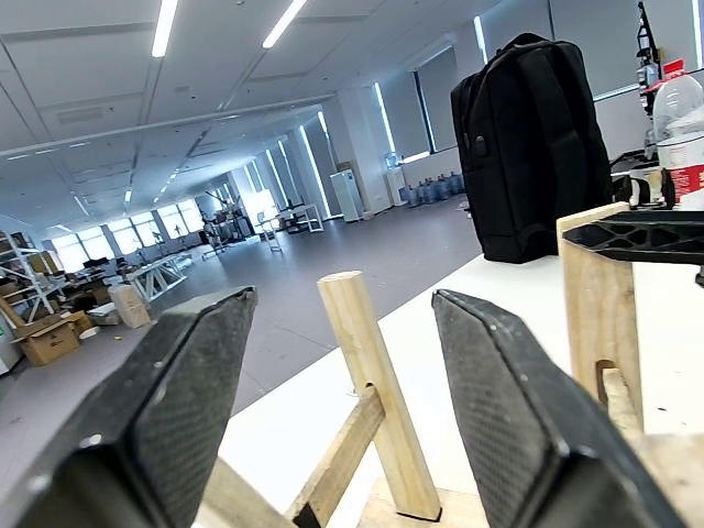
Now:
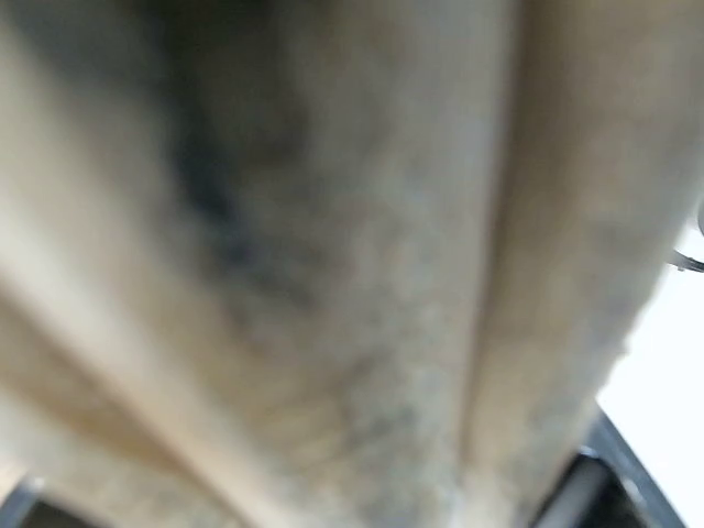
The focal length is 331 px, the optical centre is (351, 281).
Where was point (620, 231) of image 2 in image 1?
out of view
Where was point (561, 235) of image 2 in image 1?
out of view
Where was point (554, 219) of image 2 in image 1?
out of view
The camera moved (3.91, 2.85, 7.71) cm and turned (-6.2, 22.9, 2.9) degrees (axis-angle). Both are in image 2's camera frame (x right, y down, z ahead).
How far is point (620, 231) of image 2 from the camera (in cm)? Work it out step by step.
In image 1: out of view, so can't triangulate
Estimated depth ≈ 6.6 cm
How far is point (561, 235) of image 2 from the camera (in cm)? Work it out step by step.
In image 1: out of view, so can't triangulate
Estimated depth ≈ 6.7 cm
